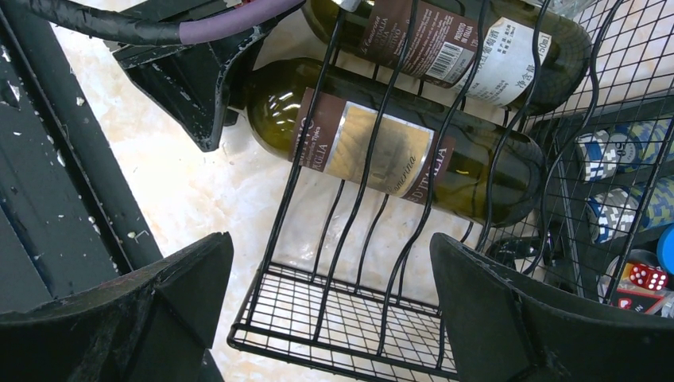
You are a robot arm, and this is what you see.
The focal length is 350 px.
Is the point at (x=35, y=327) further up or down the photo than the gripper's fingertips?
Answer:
down
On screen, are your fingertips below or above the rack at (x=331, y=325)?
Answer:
above
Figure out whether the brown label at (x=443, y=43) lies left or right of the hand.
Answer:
right
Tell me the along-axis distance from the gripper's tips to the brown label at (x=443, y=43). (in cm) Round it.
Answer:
approx. 15 cm
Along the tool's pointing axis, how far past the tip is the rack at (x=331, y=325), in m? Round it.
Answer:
approx. 0.04 m
